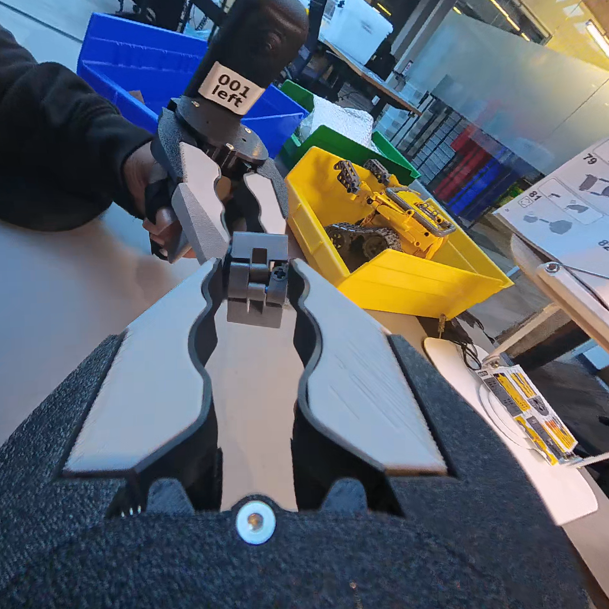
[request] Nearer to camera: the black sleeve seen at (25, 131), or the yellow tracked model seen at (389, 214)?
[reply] The black sleeve is closer.
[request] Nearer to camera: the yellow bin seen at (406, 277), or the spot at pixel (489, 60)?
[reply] The yellow bin seen at (406, 277) is closer.
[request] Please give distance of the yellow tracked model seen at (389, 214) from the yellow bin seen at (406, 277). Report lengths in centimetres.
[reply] Roughly 8.6cm.
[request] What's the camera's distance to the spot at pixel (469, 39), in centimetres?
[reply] The spot at pixel (469, 39) sits about 493.8cm away.
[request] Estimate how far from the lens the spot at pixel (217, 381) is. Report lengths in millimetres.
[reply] The depth is 268mm.
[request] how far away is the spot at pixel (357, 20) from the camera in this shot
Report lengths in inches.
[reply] 140.9in from the camera.
